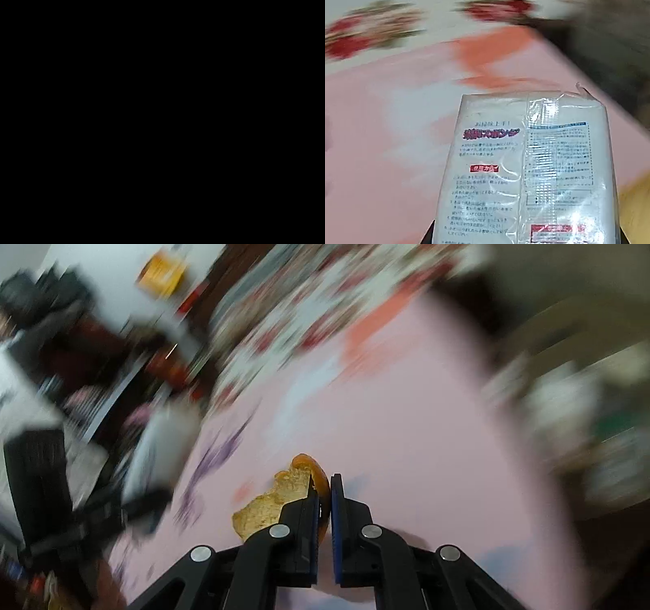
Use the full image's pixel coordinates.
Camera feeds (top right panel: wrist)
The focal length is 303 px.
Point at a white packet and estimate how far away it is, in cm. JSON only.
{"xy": [528, 211], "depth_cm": 9.5}
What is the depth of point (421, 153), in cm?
26.9
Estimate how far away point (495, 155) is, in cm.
10.9
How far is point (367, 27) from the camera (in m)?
0.511
